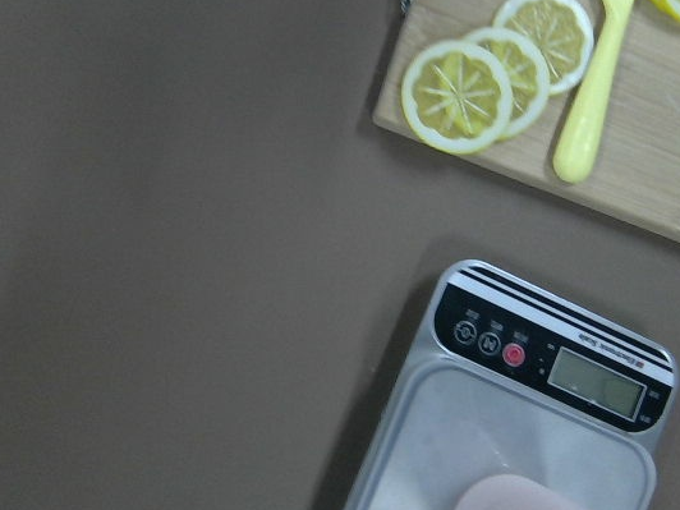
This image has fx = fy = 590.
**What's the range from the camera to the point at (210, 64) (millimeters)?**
about 328 mm

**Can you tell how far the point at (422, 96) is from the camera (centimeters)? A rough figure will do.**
about 32 cm

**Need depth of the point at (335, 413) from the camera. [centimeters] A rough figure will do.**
about 33 cm

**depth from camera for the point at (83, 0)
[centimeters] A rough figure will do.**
about 32 cm

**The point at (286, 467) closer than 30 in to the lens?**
yes

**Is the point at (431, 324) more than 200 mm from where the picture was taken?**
yes

